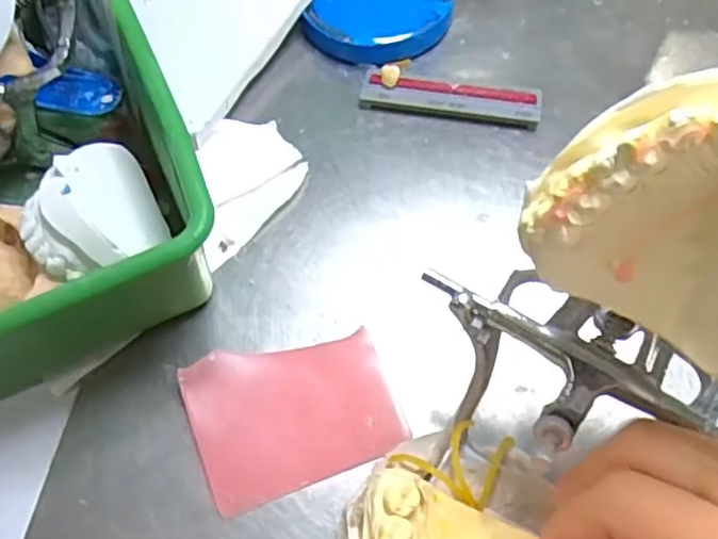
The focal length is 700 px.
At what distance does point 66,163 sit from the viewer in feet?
0.83

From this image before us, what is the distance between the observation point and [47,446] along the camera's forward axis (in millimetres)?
262

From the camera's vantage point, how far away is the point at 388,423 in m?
0.26

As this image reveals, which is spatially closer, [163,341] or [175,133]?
[175,133]

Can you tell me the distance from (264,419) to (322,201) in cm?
9.9

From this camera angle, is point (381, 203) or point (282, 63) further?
point (282, 63)

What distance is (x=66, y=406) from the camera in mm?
269

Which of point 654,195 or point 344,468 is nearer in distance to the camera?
point 654,195

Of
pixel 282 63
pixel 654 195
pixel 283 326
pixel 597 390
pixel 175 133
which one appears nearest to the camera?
pixel 654 195

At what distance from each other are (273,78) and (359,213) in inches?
3.52

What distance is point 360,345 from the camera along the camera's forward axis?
27.3cm

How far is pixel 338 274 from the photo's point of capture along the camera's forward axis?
0.947 ft

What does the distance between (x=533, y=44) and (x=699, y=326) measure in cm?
22.4

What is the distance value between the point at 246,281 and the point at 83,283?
0.275ft

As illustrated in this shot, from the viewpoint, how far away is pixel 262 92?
33.6 cm

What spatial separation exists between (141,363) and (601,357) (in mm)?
172

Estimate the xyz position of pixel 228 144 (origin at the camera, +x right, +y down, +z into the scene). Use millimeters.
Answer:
(-59, -57, 317)

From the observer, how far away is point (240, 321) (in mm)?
281

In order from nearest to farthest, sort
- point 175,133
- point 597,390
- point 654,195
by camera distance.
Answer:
point 654,195 → point 597,390 → point 175,133

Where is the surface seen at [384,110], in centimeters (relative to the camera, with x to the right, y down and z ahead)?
(1.2, -7.5, 32.9)

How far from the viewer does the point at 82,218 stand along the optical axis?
244 mm

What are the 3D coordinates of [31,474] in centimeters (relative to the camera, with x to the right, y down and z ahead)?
(-12.1, 7.6, 25.8)

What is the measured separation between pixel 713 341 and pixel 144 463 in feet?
0.64
